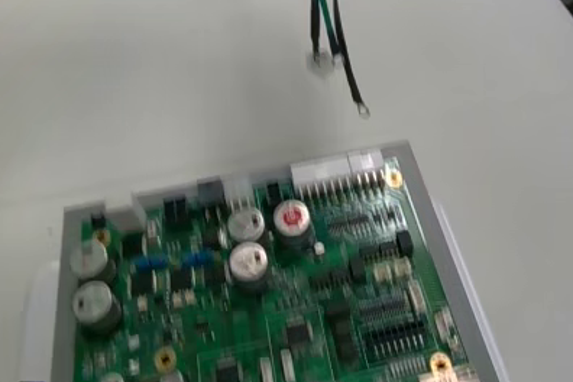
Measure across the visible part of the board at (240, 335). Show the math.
True size ≈ 17.1 cm
Edges: (74, 375), (442, 287)
Apparent size = √((442 - 74)² + (375 - 287)²) = 378 px
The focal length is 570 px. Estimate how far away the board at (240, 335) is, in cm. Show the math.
Distance = focal length · true size / apparent size = 570 · 17.1 / 378 = 25.8 cm
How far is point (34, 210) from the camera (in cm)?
47.0
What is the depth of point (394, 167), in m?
0.311
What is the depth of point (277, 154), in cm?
50.2
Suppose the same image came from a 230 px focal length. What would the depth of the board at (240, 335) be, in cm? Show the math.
Distance = focal length · true size / apparent size = 230 · 17.1 / 378 = 10.4 cm
